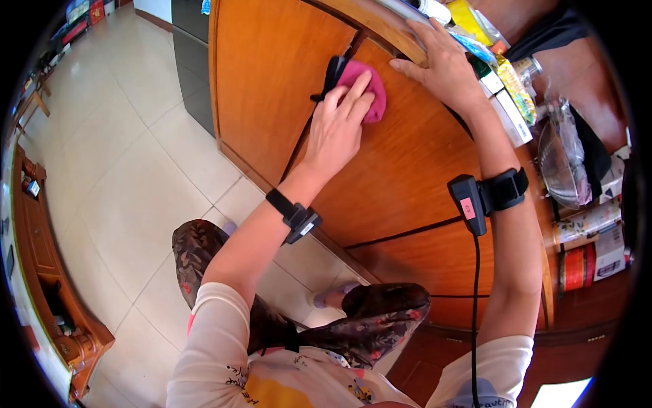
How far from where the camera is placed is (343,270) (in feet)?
2.978

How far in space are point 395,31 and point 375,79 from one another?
0.259ft

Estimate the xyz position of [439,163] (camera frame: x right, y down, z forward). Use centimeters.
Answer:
(18.9, -6.7, 28.8)

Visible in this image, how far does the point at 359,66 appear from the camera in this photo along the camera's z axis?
0.235m

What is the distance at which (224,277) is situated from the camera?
9.82 inches

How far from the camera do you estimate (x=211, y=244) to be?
35.5 centimetres

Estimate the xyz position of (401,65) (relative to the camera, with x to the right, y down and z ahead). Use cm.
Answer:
(10.1, -17.3, 20.1)

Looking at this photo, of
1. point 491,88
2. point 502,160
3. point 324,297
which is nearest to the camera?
point 502,160

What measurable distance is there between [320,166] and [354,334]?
1.468 feet

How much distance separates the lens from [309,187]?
0.300 meters

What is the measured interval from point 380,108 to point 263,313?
46.1cm

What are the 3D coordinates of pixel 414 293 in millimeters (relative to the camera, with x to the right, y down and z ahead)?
(260, 240, 498)

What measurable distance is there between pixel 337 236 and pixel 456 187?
59.2cm

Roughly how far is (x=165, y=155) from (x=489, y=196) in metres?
1.082

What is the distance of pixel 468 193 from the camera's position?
0.594 feet

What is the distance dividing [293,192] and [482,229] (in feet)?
0.825

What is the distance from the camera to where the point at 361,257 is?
2.682 ft

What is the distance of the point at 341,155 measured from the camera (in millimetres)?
294

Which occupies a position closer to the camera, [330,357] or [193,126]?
[330,357]

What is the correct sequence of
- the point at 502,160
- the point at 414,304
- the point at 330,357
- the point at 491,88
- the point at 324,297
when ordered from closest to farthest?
the point at 502,160 < the point at 491,88 < the point at 330,357 < the point at 414,304 < the point at 324,297

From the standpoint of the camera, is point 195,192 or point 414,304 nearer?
point 414,304

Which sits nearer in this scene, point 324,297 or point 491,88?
point 491,88

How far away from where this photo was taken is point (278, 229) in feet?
0.975
